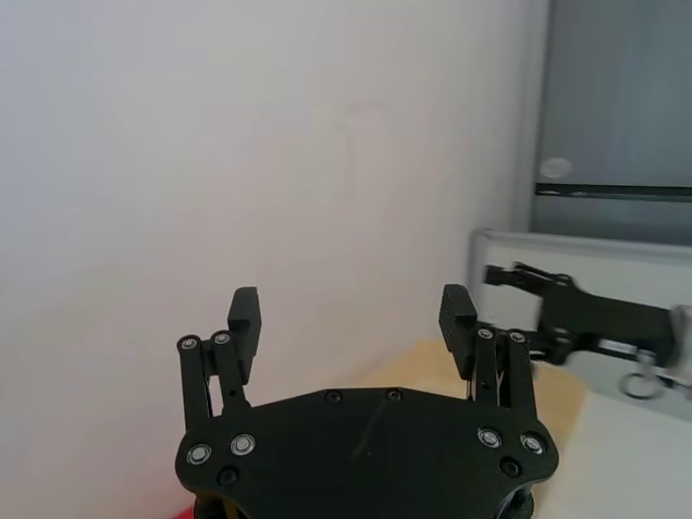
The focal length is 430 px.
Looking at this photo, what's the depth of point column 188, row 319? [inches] 17.0 in.
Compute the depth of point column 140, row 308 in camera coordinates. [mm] Depth: 386 mm.
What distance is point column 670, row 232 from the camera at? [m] It's about 0.877 m away.
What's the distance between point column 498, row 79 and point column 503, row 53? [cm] It comes to 5.7 cm.
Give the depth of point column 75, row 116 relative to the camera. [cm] Maybe 31.2 cm.
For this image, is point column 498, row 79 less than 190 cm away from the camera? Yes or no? yes
